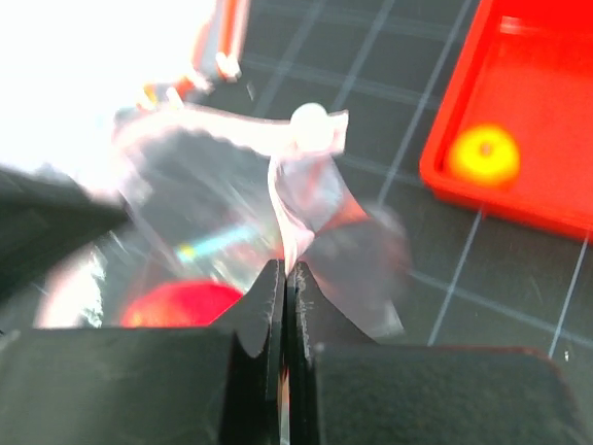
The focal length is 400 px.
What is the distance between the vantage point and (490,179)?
15.99 inches

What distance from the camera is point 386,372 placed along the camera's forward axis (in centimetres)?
3.5

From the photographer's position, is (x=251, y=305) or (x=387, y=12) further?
(x=387, y=12)

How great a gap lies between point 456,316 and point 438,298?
0.03m

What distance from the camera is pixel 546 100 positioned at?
1.539ft

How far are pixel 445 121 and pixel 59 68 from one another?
63.6 centimetres

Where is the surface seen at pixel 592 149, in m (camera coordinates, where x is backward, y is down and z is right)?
(-0.438, -0.079, 0.324)

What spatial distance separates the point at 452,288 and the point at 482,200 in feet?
0.34

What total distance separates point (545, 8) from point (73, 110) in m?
0.69

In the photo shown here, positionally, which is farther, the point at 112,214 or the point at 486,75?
the point at 486,75

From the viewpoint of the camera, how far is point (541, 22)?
0.49m

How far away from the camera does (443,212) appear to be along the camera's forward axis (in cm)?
46.1

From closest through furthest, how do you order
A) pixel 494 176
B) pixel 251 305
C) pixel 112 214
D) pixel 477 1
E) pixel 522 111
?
pixel 251 305 < pixel 112 214 < pixel 494 176 < pixel 522 111 < pixel 477 1

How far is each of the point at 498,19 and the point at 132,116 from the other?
20.98 inches

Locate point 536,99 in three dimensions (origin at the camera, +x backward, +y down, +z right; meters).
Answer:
(-0.472, -0.145, 0.284)

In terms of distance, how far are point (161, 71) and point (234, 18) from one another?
14.4 centimetres

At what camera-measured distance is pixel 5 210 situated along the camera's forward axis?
15.6 cm

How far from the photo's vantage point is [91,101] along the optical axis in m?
0.65

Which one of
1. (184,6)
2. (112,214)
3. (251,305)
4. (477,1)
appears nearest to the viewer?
(251,305)

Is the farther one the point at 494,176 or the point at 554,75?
the point at 554,75

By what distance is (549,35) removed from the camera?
1.617 ft

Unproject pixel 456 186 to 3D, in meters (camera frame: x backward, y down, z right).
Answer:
(-0.389, -0.034, 0.155)

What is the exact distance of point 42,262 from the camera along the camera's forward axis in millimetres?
173
